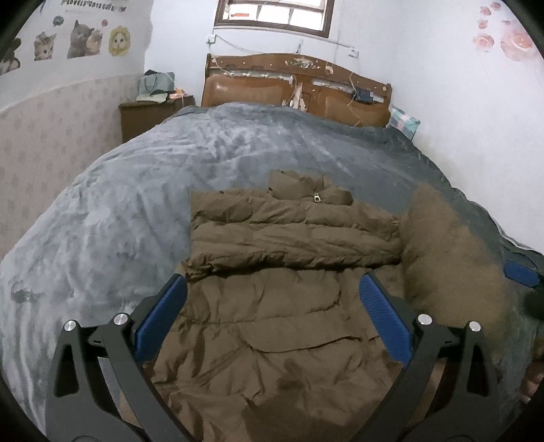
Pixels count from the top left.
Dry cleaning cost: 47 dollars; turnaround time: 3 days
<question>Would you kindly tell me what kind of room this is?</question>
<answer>A bedroom</answer>
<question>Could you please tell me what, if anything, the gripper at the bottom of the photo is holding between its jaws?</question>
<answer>Nothing appears to be held</answer>
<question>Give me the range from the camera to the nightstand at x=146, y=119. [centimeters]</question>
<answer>139.1cm</answer>
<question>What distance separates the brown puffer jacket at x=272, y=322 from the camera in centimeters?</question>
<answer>23.6cm</answer>
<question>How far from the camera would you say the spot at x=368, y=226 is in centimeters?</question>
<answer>37.7cm</answer>
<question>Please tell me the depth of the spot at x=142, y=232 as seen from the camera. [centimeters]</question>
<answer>32.9cm</answer>
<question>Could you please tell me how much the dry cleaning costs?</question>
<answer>The dry cleaning costs 47 dollars.</answer>
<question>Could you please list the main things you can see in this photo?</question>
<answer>I can see a brown puffer jacket, a bed with a grey blanket, a wooden headboard, a nightstand, a window and some wall decorations.</answer>
